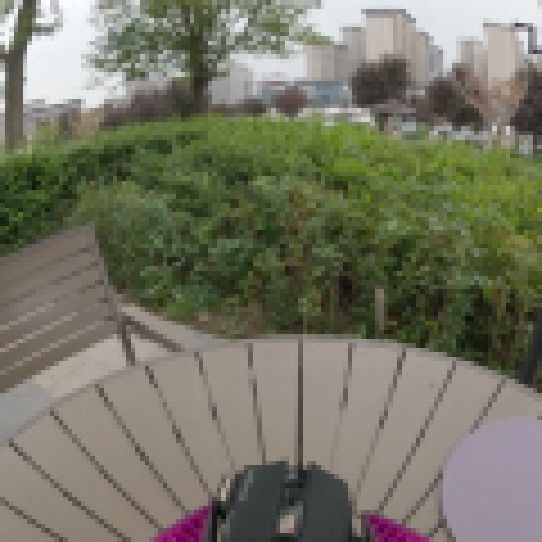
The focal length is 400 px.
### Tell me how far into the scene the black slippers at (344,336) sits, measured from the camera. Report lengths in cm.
I'd need a view that shows the black slippers, and this one doesn't.

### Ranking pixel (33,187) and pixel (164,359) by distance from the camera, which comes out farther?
Pixel (33,187).

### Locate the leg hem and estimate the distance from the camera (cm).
I'd need a view that shows the leg hem, and this one doesn't.

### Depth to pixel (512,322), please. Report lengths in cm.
135.0 cm.

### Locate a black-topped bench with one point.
I'd need a view that shows the black-topped bench, and this one doesn't.

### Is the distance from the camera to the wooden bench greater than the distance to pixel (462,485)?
Yes.

